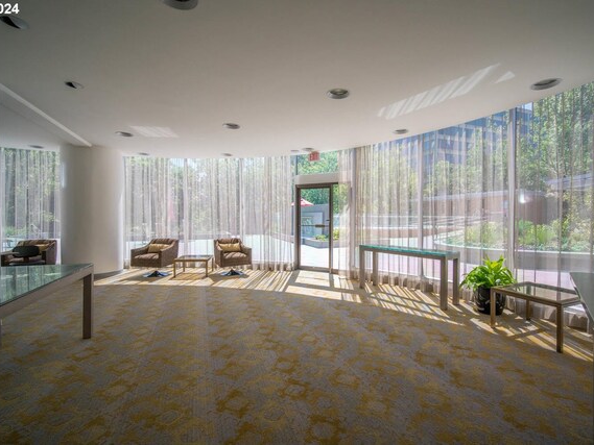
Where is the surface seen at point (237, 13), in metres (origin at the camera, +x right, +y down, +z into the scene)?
(-0.41, -1.45, 2.12)

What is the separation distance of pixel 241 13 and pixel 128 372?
2.88 meters

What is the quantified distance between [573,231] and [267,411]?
12.7ft

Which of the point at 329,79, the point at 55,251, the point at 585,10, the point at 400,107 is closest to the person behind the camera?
the point at 585,10

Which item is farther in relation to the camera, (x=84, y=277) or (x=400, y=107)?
(x=400, y=107)

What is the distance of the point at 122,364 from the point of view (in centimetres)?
266

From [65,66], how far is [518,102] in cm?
487

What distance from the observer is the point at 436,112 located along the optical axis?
153 inches

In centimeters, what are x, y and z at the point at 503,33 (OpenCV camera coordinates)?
(157, -143, 225)

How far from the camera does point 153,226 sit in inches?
289

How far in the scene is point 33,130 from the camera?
533 cm

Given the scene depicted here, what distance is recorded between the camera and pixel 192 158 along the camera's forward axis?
24.1ft

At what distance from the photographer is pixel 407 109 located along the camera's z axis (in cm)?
384

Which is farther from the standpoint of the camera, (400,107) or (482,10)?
(400,107)

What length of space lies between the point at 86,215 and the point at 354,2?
20.6 feet

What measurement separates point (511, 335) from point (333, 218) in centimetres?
415

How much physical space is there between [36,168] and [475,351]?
9.23 metres

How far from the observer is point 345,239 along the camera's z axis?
21.4 feet

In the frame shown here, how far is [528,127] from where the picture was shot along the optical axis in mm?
3820

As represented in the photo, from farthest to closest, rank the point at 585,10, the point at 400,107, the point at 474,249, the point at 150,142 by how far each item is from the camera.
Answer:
1. the point at 150,142
2. the point at 474,249
3. the point at 400,107
4. the point at 585,10

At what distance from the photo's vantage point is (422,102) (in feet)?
11.8

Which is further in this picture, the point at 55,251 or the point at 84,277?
the point at 55,251

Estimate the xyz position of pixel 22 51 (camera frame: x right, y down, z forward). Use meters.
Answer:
(-2.31, -1.45, 2.64)
